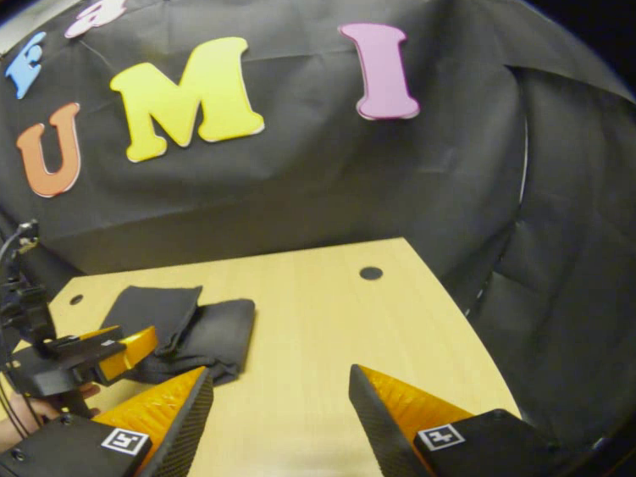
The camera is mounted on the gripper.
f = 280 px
Is point 340,335 set back farther from the camera than point 429,256? Return a boolean. False
Next: point 478,296 or point 205,257, which is closer to the camera? Point 205,257
Which is nearer to us in this shot, point 210,359 or point 405,444? Point 405,444
Find the depth of point 272,135. In inches, please. A rough figure will do. About 21 inches
Could you tell me how far apart point 429,256 and point 210,359 really are? In inches, please. A rough figure will do. About 26 inches
